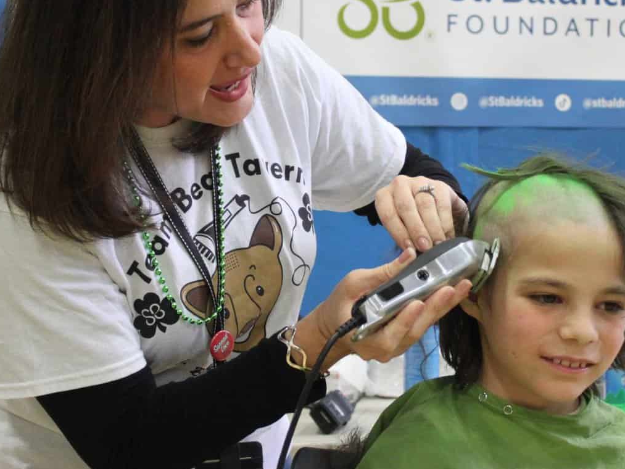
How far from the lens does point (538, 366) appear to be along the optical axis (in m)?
1.25

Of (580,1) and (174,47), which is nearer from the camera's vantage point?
(174,47)

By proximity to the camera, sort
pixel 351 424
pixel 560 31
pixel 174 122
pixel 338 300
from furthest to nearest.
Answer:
pixel 560 31 → pixel 351 424 → pixel 174 122 → pixel 338 300

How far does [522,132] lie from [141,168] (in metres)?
1.75

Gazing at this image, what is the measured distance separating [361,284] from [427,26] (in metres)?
1.80

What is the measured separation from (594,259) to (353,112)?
1.55 ft

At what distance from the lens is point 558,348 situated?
3.98 ft

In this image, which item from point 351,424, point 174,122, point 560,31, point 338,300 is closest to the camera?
point 338,300

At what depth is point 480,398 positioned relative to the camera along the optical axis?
1373mm

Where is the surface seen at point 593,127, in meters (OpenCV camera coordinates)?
(0.85, -0.32, 2.82)

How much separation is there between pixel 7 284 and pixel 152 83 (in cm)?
29

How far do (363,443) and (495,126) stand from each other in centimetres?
156

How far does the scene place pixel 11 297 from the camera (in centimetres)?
116

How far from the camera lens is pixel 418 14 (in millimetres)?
2716

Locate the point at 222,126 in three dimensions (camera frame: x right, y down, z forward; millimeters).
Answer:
(-120, -144, 1275)

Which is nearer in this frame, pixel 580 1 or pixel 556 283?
pixel 556 283

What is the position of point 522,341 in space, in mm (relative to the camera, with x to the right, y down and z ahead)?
(276, 140, 1232)

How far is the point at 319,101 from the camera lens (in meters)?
1.44

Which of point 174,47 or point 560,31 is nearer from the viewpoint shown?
point 174,47

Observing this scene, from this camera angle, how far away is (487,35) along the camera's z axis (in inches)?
108

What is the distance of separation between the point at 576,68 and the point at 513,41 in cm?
21

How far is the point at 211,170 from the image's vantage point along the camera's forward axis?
1.31 metres

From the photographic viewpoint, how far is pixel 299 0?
2.66 metres
